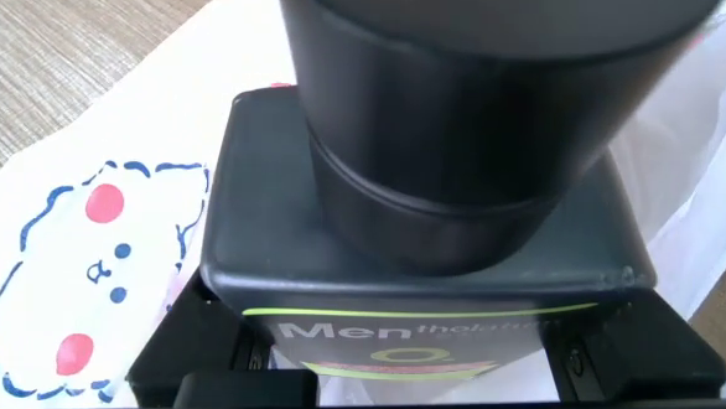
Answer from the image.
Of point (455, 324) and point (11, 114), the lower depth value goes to point (455, 324).
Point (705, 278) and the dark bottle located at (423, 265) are 0.246 m apart.
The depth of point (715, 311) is 0.223 m.
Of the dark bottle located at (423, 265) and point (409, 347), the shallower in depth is the dark bottle located at (423, 265).
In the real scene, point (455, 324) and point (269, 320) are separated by 0.037 m, point to point.
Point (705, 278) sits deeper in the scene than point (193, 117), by 0.079 m.
